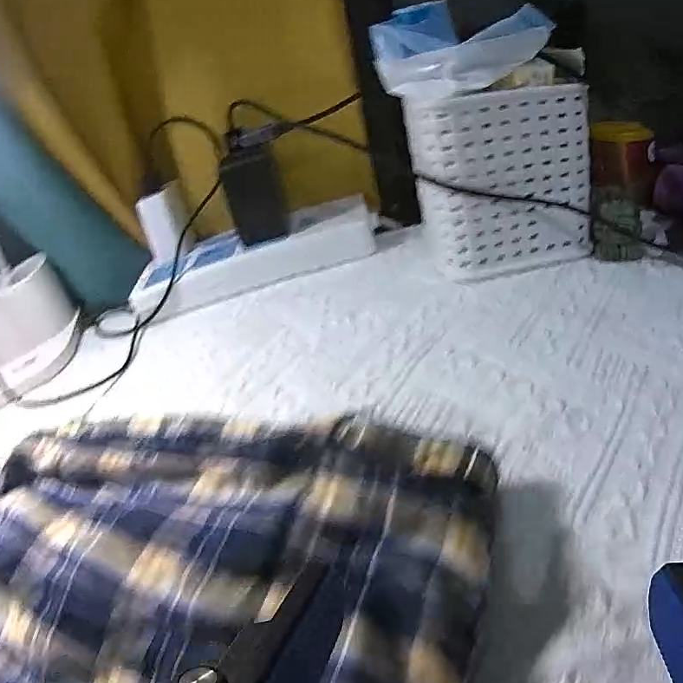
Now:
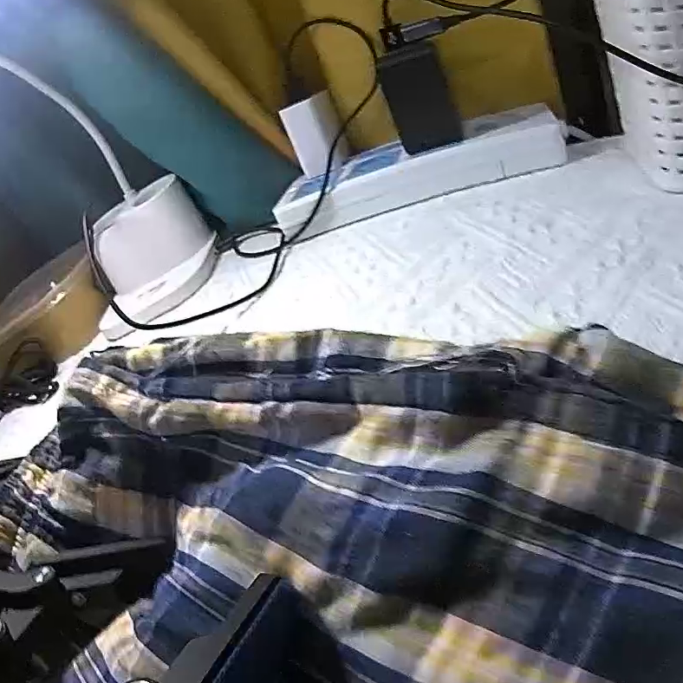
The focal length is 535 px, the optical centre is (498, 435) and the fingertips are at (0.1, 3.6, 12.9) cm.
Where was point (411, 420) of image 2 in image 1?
[241, 472]
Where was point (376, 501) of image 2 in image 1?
[218, 524]
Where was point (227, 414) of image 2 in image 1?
[108, 467]
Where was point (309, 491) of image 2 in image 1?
[172, 519]
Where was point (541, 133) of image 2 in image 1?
[353, 229]
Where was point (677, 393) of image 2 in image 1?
[414, 454]
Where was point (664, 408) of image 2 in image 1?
[404, 463]
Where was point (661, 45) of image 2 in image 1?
[447, 162]
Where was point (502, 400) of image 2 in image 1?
[297, 462]
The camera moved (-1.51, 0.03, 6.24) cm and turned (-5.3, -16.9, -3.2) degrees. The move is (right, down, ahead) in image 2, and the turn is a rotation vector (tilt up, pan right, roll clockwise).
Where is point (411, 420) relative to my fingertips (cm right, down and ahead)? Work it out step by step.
Match in image 1: (241, 472)
Lens distortion: too large to triangulate
Depth ~ 12.3 cm
Right of the camera = (x - centre x) * depth / focal length = (411 - 498) * 12.3 / 535 = -2.0 cm
Down from the camera = (y - centre y) * depth / focal length = (420 - 435) * 12.3 / 535 = -0.3 cm
From the fingertips = (right, down, depth) - fingertips = (-2.0, -0.3, 12.3) - (0.1, 3.6, 12.9) = (-2.1, -3.9, -0.6) cm
Would the fingertips close on that exact spot? no
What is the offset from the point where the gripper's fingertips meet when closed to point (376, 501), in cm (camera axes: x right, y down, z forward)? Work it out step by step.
Match in image 1: (218, 524)
Lens distortion: too large to triangulate
Depth ~ 11.3 cm
Right of the camera = (x - centre x) * depth / focal length = (376 - 498) * 11.3 / 535 = -2.6 cm
Down from the camera = (y - centre y) * depth / focal length = (501 - 435) * 11.3 / 535 = 1.4 cm
From the fingertips = (right, down, depth) - fingertips = (-2.6, 1.4, 11.3) - (0.1, 3.6, 12.9) = (-2.7, -2.2, -1.6) cm
Would the fingertips close on that exact spot? no
